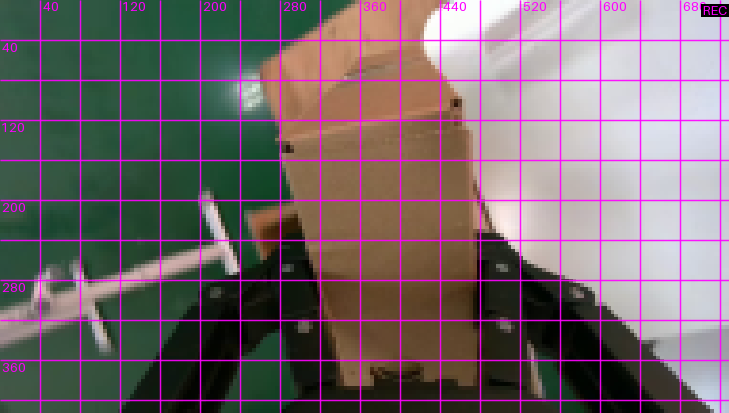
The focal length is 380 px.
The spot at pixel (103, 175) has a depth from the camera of 1.48 meters.
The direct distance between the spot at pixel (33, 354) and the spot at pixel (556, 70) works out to 2.58 meters.
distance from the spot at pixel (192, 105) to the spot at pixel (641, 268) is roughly 1.34 meters
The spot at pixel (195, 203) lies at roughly 1.39 meters from the camera.
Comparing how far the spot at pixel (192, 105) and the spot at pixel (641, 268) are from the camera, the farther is the spot at pixel (192, 105).
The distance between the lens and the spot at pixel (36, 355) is 1.90 meters.
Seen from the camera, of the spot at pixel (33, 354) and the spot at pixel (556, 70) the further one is the spot at pixel (33, 354).
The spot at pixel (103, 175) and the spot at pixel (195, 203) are 0.43 meters apart.
